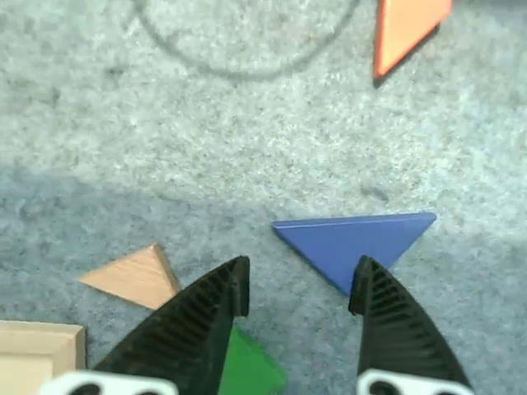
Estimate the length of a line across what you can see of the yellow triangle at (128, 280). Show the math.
Physical size: about 2.0 cm
Edge pixels: (118, 259), (139, 304)
Size in pixels = sqrt((139 - 118)^2 + (304 - 259)^2) = 50 px
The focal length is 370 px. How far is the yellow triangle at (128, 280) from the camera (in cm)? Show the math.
Distance from the camera = focal length * physical size / size in pixels = 370 * 2.0 / 50 = 14.8 cm
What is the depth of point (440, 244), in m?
0.16
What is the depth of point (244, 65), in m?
0.15
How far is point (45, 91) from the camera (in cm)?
14.8
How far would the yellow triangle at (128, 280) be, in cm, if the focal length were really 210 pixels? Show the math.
Distance from the camera = focal length * physical size / size in pixels = 210 * 2.0 / 50 = 8.4 cm
